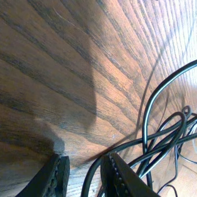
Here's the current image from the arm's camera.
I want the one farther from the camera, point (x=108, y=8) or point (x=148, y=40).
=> point (x=148, y=40)
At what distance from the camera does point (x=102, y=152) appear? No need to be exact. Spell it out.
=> fourteen centimetres
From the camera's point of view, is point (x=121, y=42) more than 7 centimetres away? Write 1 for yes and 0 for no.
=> 1
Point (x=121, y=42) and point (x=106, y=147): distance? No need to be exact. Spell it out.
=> eight centimetres
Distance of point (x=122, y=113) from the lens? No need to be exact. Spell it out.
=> fourteen centimetres
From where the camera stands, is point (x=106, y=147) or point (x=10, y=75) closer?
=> point (x=10, y=75)
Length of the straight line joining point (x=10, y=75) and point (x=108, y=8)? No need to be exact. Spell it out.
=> five centimetres
